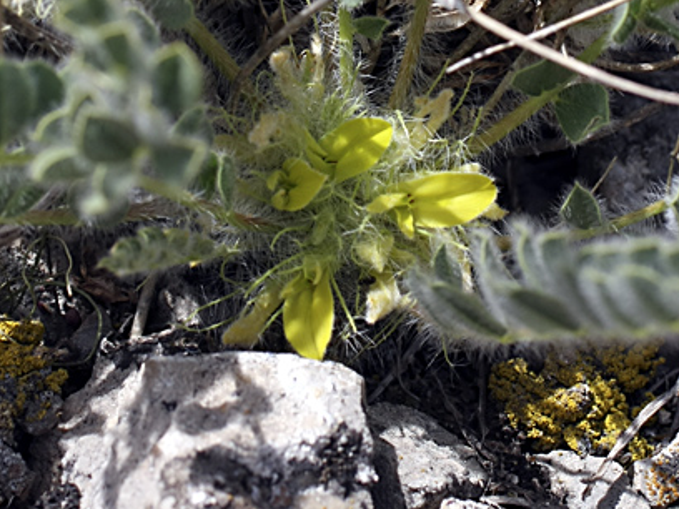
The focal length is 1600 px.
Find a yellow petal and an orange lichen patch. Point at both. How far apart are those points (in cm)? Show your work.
Yellow petal: at (450, 198), depth ≈ 34.5 cm
Orange lichen patch: at (574, 396), depth ≈ 35.9 cm
Gap across the image ≈ 5.4 cm
Depth gap = 35.9 - 34.5 = 1.4 cm
Total distance = √(gap across the image² + depth gap²) = √(5.4² + 1.4²) = 5.6 cm
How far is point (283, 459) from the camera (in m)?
0.31
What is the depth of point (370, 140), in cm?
34.7
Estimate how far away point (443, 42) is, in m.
0.38
